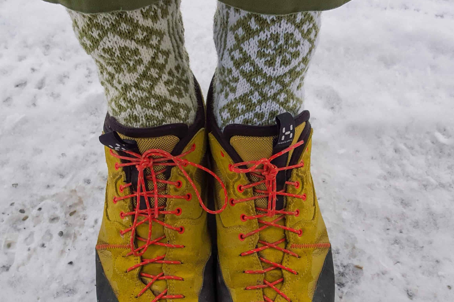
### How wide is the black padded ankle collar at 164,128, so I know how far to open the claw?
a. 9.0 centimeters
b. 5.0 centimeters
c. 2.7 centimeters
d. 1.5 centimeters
a

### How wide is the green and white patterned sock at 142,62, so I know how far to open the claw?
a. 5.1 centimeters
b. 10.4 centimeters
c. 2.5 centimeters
b

